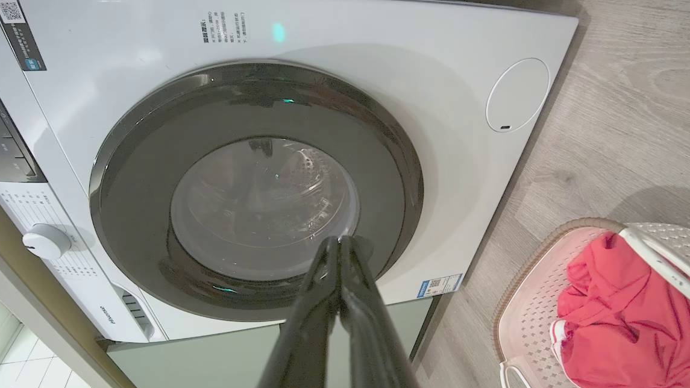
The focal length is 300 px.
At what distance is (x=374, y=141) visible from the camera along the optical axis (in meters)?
0.428

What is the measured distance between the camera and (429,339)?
1022 millimetres

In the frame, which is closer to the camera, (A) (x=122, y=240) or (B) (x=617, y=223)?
(B) (x=617, y=223)

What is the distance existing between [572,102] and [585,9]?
0.140 metres

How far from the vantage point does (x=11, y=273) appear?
0.420 metres

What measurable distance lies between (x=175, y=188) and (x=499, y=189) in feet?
1.912

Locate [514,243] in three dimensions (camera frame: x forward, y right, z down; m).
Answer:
(0.631, 0.362, 0.106)

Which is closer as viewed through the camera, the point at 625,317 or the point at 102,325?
the point at 625,317

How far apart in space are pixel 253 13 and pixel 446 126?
1.030 ft

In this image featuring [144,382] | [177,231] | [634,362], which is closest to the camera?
[634,362]

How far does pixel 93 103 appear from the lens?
1.116 ft

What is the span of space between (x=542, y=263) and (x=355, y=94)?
335mm

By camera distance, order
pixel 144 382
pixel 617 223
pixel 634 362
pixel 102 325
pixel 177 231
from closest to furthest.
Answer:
pixel 617 223
pixel 634 362
pixel 177 231
pixel 102 325
pixel 144 382

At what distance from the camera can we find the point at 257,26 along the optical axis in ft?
1.126

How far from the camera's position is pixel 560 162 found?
20.70 inches

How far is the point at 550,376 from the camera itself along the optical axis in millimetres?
427

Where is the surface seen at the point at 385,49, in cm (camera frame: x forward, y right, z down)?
(39.9, 5.1, -18.5)

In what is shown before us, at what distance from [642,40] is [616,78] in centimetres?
5.3

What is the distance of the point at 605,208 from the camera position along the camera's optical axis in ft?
1.477

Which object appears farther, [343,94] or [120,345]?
[120,345]

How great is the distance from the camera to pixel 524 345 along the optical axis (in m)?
0.456

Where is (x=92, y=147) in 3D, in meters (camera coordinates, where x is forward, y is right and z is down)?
(0.364, -0.319, -0.059)

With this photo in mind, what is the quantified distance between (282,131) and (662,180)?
50.1 cm
